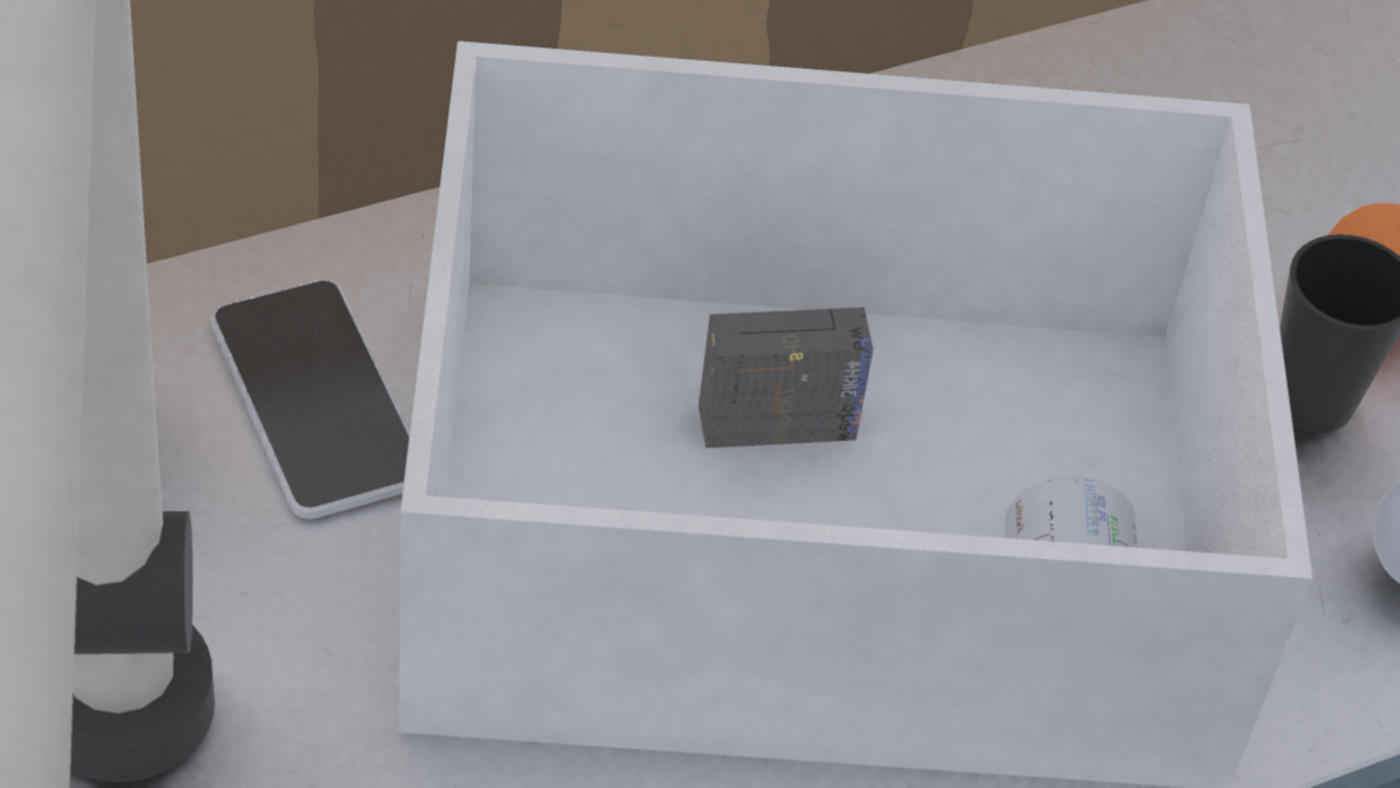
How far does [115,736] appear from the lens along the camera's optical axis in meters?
1.35

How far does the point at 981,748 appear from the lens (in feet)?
4.61

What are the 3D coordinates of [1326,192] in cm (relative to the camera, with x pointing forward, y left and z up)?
(170.0, -36.0, 11.6)

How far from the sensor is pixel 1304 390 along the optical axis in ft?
5.10

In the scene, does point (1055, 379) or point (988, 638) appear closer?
point (988, 638)

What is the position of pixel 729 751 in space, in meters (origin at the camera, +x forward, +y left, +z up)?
(1.413, -0.014, -0.171)

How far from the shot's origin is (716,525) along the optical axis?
1289mm

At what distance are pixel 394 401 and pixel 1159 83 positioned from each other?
0.52 metres

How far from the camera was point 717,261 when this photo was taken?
1.58 m

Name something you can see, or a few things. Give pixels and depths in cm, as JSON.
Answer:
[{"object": "cup", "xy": [1331, 346], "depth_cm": 151.8}, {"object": "box", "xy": [784, 377], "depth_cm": 149.8}]

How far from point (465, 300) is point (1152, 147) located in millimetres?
367

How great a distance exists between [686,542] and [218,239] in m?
0.85

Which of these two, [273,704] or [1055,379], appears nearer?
[273,704]

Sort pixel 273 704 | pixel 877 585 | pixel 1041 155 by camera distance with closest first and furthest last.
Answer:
pixel 877 585
pixel 273 704
pixel 1041 155

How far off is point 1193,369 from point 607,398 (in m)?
0.30

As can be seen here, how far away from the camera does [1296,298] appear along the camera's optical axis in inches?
59.70

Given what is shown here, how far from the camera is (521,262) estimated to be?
1582 millimetres

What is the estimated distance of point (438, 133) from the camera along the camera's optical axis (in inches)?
81.76
